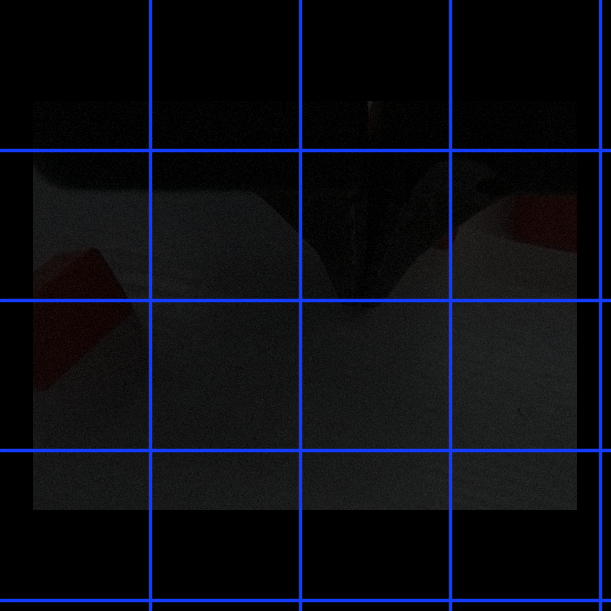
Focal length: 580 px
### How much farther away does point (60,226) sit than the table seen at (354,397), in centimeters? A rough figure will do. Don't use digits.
Three centimetres

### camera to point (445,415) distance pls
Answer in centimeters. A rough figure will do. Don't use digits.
Thirteen centimetres

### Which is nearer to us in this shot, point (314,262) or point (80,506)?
Point (80,506)

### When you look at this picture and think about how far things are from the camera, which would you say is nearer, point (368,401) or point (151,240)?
Point (368,401)

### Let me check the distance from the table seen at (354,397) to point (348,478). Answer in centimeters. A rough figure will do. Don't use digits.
Two centimetres

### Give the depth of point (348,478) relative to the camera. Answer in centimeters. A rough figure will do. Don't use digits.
Thirteen centimetres

